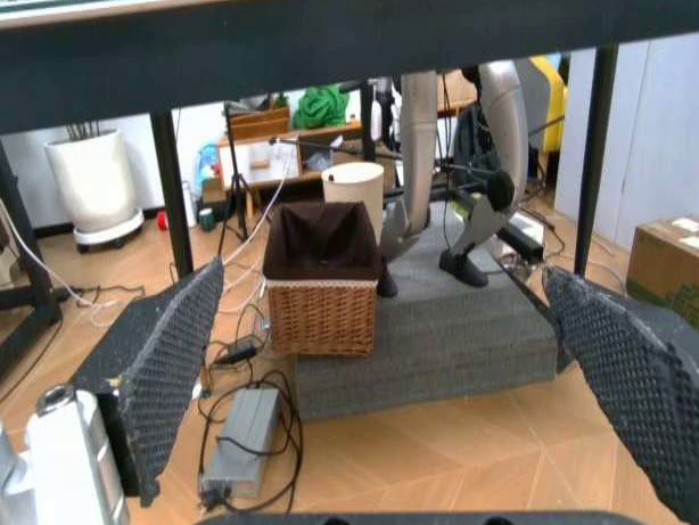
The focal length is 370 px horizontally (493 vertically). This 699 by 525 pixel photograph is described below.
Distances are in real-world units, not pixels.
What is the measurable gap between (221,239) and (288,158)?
1.793 ft

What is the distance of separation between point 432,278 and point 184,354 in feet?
4.310

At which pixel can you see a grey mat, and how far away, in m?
(460,331), 1.107 m

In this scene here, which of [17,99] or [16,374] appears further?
[16,374]

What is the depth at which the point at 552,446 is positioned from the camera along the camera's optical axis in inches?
36.37

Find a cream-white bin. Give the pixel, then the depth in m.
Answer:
(354, 189), 1.364 m

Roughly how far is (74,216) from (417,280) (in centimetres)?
198.7

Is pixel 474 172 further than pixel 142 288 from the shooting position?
Yes

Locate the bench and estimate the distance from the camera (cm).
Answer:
(322, 35), 20.7 cm

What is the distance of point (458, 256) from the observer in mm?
1343

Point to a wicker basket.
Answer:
(320, 298)

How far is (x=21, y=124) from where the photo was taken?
8.16 inches

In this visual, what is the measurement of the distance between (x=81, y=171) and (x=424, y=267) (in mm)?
1902

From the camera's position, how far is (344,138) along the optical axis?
89.14 inches

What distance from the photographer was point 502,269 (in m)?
1.370

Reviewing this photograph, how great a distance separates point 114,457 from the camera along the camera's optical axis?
2.73 inches

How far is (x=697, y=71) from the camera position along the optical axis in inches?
52.01

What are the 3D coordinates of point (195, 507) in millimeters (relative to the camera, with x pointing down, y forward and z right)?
(445, 875, -375)

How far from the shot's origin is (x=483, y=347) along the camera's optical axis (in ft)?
3.428

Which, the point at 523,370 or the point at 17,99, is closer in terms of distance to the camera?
the point at 17,99

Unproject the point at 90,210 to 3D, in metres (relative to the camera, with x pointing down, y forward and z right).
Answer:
(-0.225, 2.058, -1.486)
